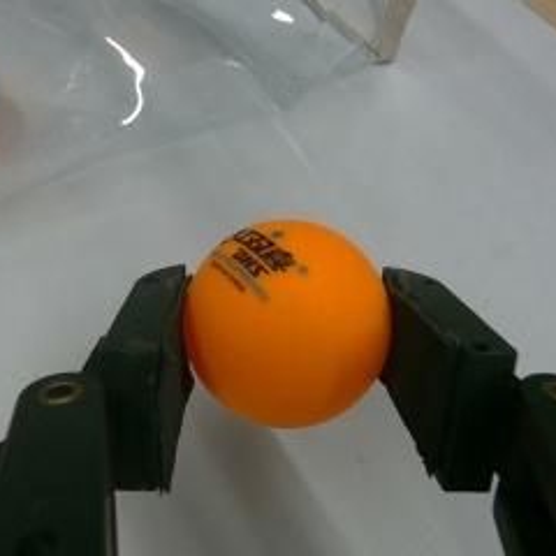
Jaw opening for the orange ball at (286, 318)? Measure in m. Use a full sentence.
The orange ball at (286, 318) measures 0.032 m across.
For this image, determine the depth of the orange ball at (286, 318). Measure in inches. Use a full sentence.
The orange ball at (286, 318) lies at roughly 2.7 in from the camera.
